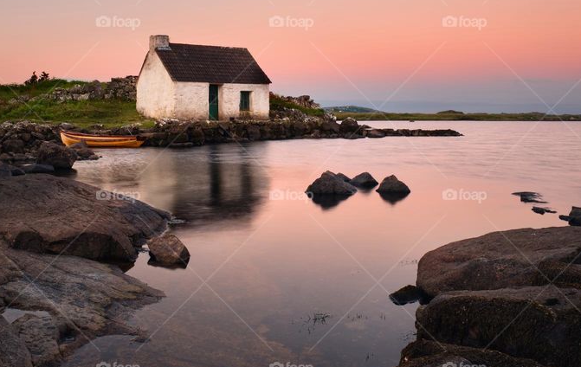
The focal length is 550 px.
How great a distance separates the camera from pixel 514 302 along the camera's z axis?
6.10 meters

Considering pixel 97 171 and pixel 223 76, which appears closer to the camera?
pixel 97 171

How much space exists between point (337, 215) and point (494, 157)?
86.5 ft

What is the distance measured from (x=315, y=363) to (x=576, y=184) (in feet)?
73.7

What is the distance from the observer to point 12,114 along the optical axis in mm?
46825

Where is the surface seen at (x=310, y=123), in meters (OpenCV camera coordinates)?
(1.91, -5.85, 54.12)

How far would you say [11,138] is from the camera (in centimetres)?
3499

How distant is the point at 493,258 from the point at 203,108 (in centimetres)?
4093

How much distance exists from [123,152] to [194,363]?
101 ft

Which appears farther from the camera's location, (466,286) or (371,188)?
(371,188)

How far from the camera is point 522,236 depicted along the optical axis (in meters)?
9.60

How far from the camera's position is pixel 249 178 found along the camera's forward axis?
2511 cm

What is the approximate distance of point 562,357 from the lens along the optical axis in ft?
18.6

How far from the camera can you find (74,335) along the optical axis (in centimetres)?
692

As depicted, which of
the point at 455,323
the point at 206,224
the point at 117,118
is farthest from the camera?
the point at 117,118

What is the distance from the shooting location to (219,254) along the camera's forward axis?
11.9 metres

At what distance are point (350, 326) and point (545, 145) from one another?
1964 inches

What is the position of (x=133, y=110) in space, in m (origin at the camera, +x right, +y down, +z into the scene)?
(-14.37, -6.70, 50.44)

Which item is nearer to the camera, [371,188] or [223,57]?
[371,188]

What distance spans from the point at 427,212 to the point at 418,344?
41.9ft

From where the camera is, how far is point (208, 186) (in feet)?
73.0

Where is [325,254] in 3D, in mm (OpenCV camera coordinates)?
(774, 1608, 12408)

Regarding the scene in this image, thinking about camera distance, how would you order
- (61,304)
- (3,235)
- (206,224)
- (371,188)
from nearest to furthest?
1. (61,304)
2. (3,235)
3. (206,224)
4. (371,188)
